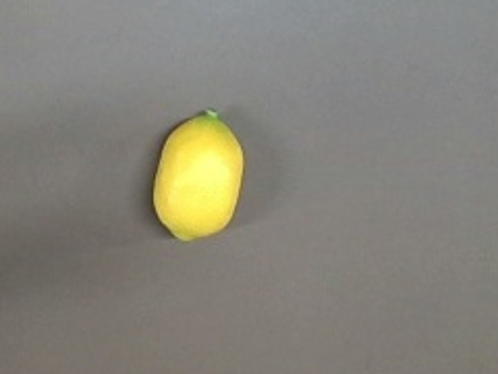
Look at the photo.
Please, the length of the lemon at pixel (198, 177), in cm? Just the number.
9.0

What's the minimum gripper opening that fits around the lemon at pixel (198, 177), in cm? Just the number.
5.9

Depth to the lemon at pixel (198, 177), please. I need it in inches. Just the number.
21.0

